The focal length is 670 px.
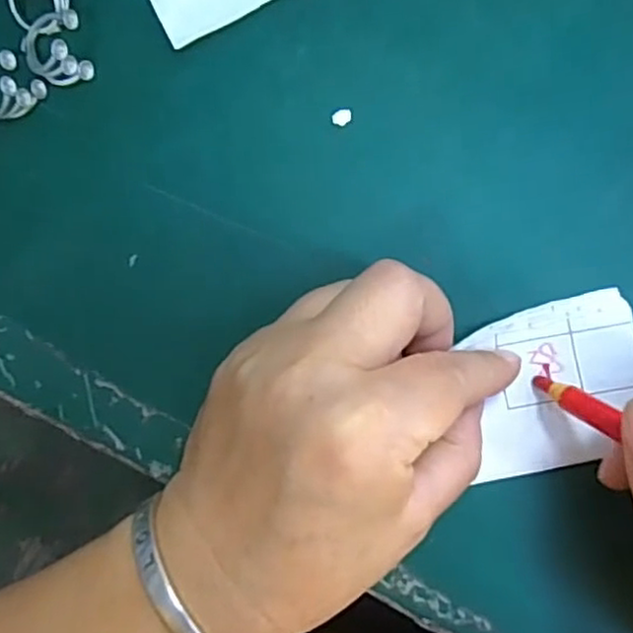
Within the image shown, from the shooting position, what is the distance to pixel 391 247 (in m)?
0.24

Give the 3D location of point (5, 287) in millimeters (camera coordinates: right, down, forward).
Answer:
(-110, -11, 239)

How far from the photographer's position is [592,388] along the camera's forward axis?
232 mm

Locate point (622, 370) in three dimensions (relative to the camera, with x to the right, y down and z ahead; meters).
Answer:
(0.105, 0.018, 0.232)

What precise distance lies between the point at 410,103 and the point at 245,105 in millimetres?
59

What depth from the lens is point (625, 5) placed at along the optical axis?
0.764 feet

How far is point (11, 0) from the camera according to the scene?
0.761 ft

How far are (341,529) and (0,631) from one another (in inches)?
4.18

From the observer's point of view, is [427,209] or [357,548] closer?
[357,548]

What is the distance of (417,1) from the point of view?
0.23 metres

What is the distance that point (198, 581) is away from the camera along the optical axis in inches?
7.46

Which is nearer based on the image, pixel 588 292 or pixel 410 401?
pixel 410 401

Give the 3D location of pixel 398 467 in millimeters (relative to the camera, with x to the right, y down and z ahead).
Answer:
(22, 39, 178)

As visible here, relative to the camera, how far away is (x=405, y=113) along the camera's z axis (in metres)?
0.23

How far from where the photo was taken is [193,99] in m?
0.24

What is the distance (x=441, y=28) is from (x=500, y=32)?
21 mm

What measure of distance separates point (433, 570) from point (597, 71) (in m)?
0.18

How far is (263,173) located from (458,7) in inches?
3.64

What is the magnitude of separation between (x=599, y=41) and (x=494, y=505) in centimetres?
16.7

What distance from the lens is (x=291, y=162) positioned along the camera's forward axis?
0.773ft

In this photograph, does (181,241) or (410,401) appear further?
(181,241)
